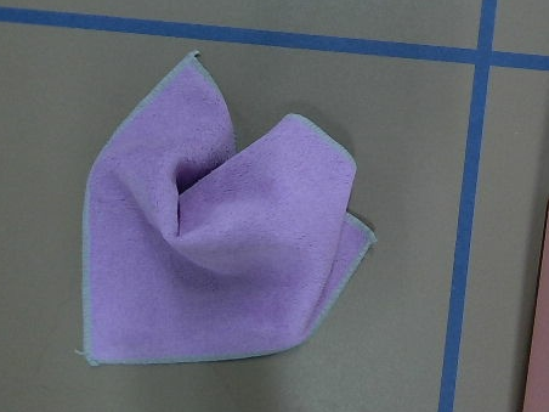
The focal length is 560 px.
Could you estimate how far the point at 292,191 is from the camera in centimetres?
34.0

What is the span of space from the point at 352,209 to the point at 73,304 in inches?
8.09

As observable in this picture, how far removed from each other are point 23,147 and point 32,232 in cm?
5.9

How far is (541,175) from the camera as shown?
0.373 m

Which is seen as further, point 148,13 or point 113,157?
point 148,13

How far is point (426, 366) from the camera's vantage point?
1.250 feet

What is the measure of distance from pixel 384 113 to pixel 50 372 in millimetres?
294

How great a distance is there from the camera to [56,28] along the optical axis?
1.300 feet

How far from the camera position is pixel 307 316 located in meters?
0.367

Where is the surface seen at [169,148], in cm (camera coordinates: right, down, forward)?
(-6.3, -3.4, 34.2)

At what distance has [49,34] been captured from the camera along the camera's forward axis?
0.397m

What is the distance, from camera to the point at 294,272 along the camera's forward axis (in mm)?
357

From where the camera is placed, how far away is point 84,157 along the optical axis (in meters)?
0.398

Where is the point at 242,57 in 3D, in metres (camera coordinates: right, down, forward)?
(-0.022, -0.102, 0.388)

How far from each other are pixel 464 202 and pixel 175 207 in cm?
19.3

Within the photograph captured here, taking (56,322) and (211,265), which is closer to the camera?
(211,265)

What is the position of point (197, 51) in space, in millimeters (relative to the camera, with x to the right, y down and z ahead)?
(-53, -106, 390)

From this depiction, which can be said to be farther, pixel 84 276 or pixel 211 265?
pixel 84 276

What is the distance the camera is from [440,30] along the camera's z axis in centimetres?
37.7

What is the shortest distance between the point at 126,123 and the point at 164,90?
34 mm

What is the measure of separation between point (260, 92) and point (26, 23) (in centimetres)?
16.9
